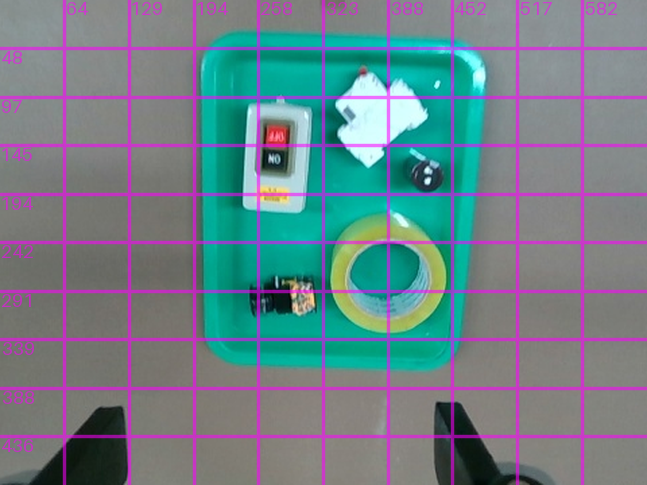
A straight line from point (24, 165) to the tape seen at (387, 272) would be 388 millimetres long.
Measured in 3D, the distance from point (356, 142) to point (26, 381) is 455 millimetres.
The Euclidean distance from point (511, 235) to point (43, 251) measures 490 millimetres.
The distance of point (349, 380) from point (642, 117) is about 405 millimetres.
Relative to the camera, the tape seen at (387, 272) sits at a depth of 555 millimetres.
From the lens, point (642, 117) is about 511 millimetres away.
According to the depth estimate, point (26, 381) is 587 millimetres from the camera.
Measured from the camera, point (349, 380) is 589 millimetres away.
